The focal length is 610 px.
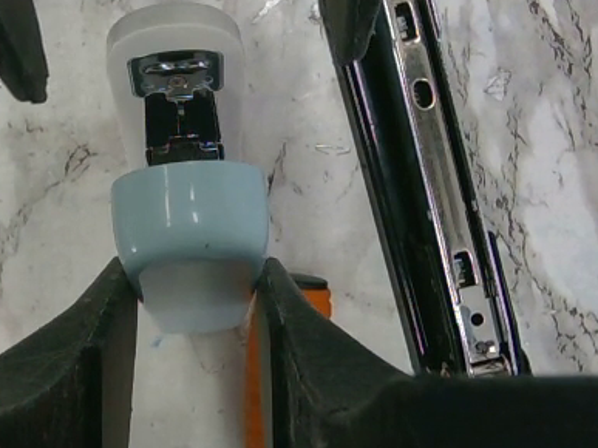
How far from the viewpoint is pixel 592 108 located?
0.227 meters

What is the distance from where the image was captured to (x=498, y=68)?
224 mm

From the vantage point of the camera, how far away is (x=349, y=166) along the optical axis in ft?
0.714

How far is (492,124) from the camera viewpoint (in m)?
0.223

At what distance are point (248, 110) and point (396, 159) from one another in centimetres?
5.4

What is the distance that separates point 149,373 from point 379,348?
8.0 cm

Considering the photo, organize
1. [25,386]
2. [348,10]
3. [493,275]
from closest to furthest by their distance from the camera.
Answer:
[25,386], [348,10], [493,275]

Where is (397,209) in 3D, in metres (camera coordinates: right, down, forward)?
(0.033, -0.005, 0.211)

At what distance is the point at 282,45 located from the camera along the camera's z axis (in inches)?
8.53

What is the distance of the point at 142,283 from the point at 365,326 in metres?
0.118

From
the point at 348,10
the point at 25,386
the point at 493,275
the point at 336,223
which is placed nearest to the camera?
the point at 25,386

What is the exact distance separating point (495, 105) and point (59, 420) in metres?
0.192

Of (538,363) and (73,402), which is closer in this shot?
(73,402)

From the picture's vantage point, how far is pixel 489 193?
0.728ft

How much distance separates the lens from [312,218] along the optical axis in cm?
21.5

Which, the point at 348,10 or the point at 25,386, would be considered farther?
the point at 348,10

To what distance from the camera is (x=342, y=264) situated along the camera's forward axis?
0.216 metres

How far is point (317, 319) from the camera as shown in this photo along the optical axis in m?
0.104

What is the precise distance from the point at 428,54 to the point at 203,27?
0.097 m

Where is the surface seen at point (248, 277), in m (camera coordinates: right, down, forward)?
(-0.010, 0.010, 0.115)

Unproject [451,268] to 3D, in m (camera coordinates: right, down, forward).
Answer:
(0.046, 0.013, 0.193)

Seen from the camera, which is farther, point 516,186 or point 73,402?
point 516,186

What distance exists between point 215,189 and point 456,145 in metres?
0.112
